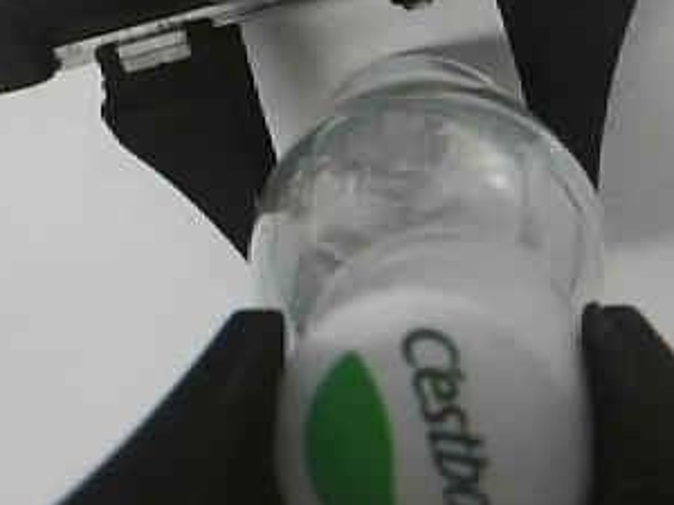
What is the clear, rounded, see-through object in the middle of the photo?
It is a clear bottle.
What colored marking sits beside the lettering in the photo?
A green leaf shape
Tell me if the spot at x=652, y=3 is beyond 10 cm from the camera. Answer yes or no.
Yes.
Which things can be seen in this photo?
A clear bottle with a white cap, dark gripper fingers, and other black parts against a pale background are in view.
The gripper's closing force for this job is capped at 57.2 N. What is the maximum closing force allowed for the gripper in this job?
The maximum closing force allowed is 57.2 N.
